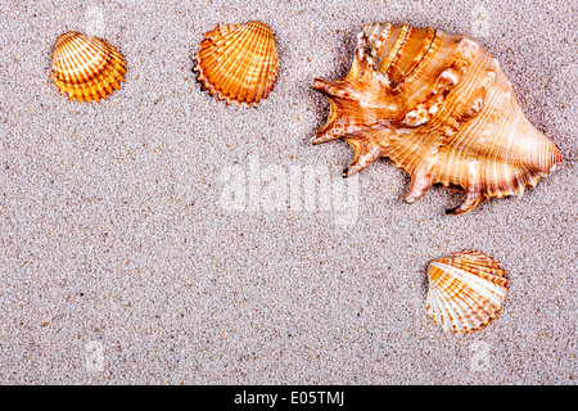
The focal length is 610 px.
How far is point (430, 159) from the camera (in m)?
0.264
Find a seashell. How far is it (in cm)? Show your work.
Position in the image: (436, 116)
Opposite edges: (315, 80), (549, 172)
Span in pixels = √((549 − 315)² + (172 − 80)²) = 251 px
Physical span ≈ 10.6 cm
Distance from the camera = focal length × physical span / span in pixels = 610 × 10.6 / 251 = 25.8 cm
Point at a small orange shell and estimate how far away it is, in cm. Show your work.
Position in the image: (465, 290)
Opposite edges: (436, 321), (493, 261)
Span in pixels = √((493 − 436)² + (321 − 261)²) = 83 px
Physical span ≈ 3.8 cm
Distance from the camera = focal length × physical span / span in pixels = 610 × 3.8 / 83 = 27.9 cm
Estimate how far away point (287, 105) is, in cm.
27.5
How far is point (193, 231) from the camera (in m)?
0.277
